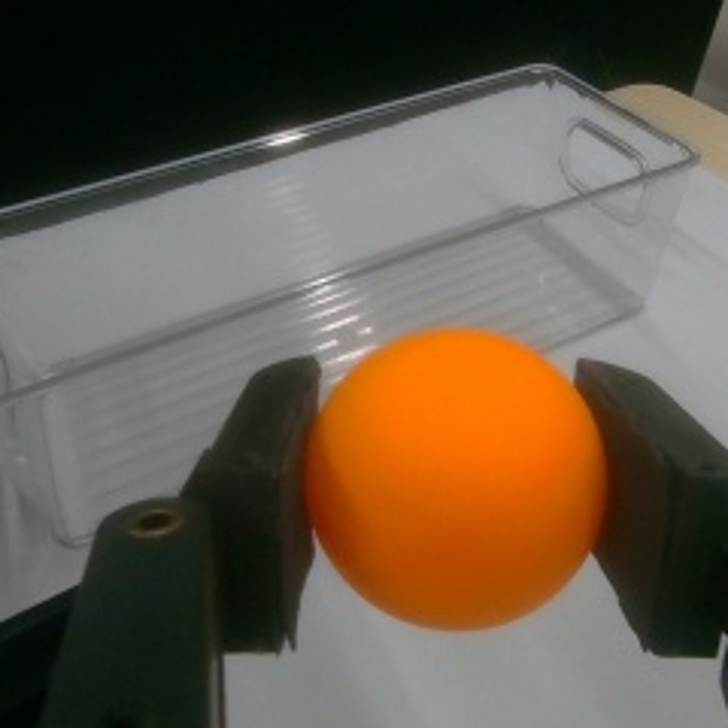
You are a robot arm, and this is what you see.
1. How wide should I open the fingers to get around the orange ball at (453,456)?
Around 1.4 in
